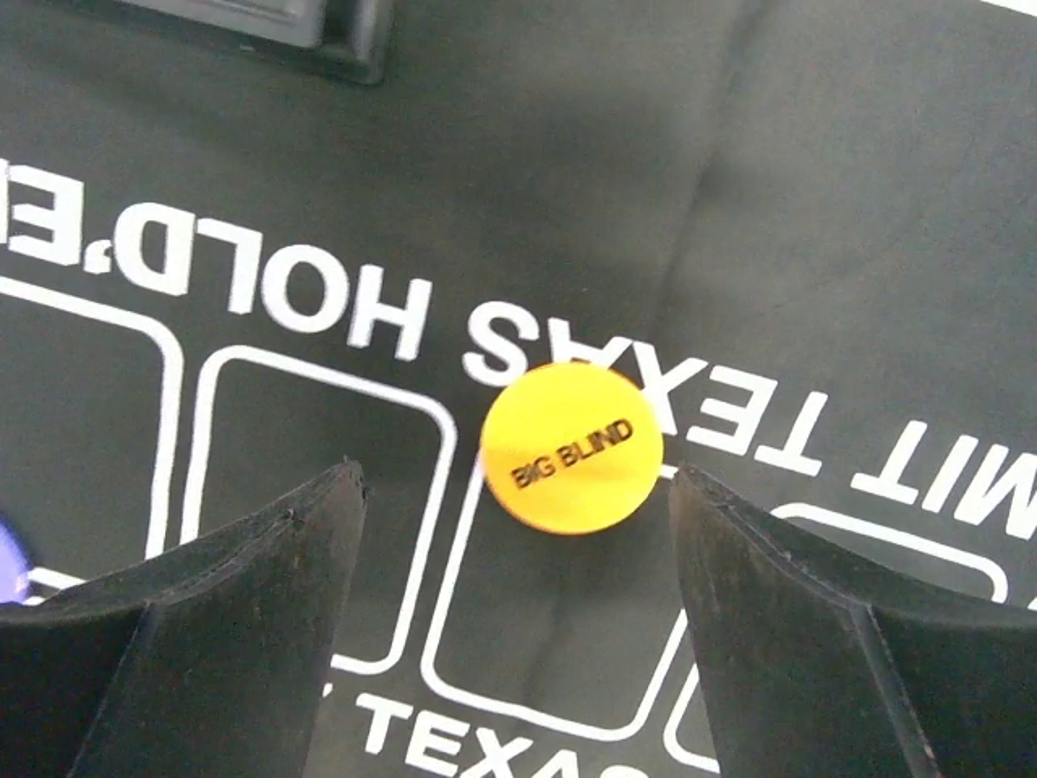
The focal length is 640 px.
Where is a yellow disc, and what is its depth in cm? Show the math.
Location: (571, 444)
Endpoints: (482, 448), (661, 448)
Apparent span = 661 − 482 = 179 px
Actual span ≈ 4.8 cm
Distance from the camera = focal length × actual span / apparent span = 640 × 4.8 / 179 = 17.2 cm
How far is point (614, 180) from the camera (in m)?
0.151
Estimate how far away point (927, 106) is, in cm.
14.1
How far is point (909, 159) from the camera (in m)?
0.144
